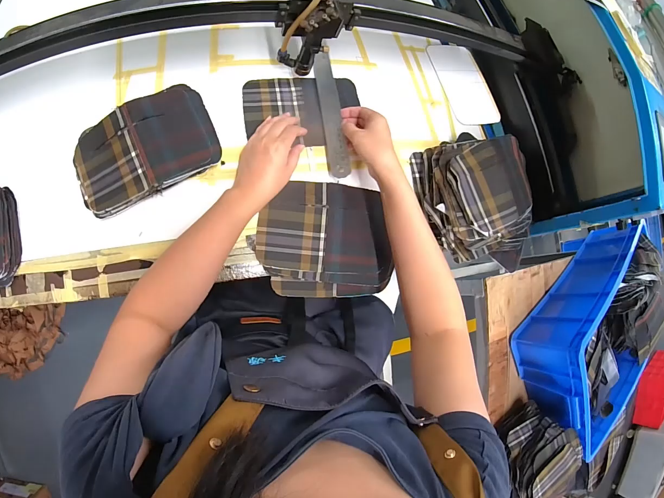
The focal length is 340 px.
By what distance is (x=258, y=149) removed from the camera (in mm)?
431

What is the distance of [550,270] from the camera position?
27.30 inches

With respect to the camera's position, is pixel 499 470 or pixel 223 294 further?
pixel 223 294

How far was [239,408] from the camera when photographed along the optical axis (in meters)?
0.242

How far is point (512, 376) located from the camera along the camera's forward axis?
630 millimetres

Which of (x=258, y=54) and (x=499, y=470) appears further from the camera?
(x=258, y=54)

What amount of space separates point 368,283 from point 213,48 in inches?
18.52

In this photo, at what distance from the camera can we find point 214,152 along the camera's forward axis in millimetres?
441

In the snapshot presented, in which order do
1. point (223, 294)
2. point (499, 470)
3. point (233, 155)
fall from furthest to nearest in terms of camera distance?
1. point (223, 294)
2. point (233, 155)
3. point (499, 470)

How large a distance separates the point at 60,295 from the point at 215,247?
0.255 metres

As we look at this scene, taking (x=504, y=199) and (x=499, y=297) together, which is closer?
(x=504, y=199)

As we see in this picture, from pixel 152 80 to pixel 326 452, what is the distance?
0.566 meters

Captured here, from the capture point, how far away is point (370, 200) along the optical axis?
1.702 feet

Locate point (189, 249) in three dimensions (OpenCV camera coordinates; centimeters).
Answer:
(-17.2, 0.0, 38.0)

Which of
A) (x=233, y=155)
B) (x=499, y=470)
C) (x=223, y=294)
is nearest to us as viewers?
(x=499, y=470)

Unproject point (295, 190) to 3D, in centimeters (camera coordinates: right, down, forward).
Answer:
(-5.4, -8.6, 48.6)

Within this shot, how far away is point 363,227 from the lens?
0.511 meters

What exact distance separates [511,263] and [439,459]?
45.4 cm

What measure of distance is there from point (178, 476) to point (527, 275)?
0.742m

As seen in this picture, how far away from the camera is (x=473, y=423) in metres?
0.281

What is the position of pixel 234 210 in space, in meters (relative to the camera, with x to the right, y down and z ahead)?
(-0.125, -0.050, 0.418)

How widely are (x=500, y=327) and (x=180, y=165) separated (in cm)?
65.9

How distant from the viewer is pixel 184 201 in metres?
0.436
